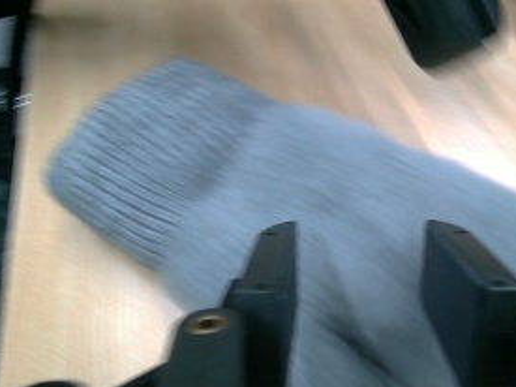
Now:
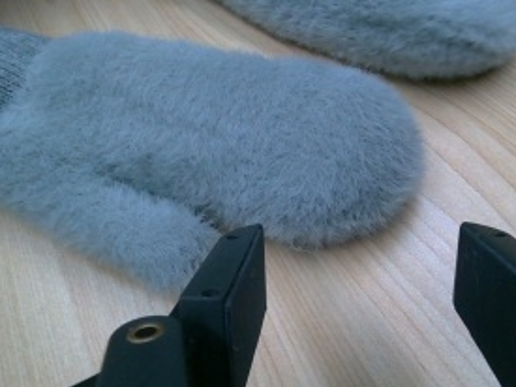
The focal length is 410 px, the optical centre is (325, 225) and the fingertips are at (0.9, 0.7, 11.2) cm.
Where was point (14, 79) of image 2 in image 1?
[229, 155]
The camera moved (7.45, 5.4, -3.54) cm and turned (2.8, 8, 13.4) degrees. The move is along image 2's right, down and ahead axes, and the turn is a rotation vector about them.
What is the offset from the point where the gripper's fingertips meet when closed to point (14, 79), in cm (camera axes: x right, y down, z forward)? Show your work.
Same point in image 1: (229, 155)
Lens distortion: small
With the camera's turn undone = (229, 155) rotated by (-2.8, -8, -13.4) degrees = (155, 204)
Disparity in x = 155 − 14 = 141 px
Pixels from centre = 155 − 325 = -170 px
Depth = (focal length × move right − pixels from centre × move ahead) ÷ disparity = (410 × 7.45 − (-170) × (-3.54)) ÷ 141 = (3054.5 − 601.8) ÷ 141 = 2452.7 ÷ 141 = 17.4 cm
Right of the camera ≈ -13.4 cm
Down from the camera ≈ -6.2 cm
From the fingertips = (right, down, depth) − fingertips = (-13.4, -6.2, 17.4) − (0.9, 0.7, 11.2) = (-14.3, -6.9, 6.2) cm
Would the fingertips close on that exact spot? no
